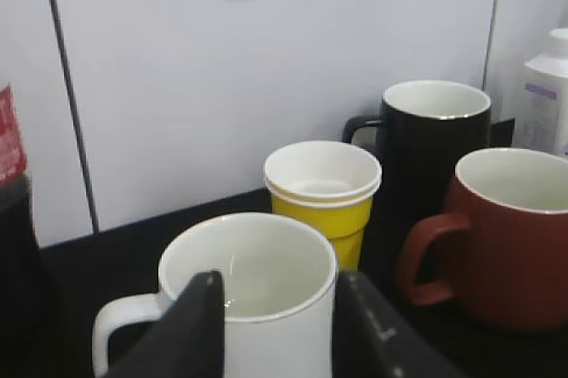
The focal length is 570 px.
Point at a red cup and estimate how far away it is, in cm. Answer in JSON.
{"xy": [515, 236], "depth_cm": 32.4}
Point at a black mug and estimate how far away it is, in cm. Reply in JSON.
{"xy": [432, 121], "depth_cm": 43.7}
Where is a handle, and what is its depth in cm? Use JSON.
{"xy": [427, 294], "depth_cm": 36.7}
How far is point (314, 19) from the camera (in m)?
0.494
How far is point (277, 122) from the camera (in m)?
0.514
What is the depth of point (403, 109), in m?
0.446
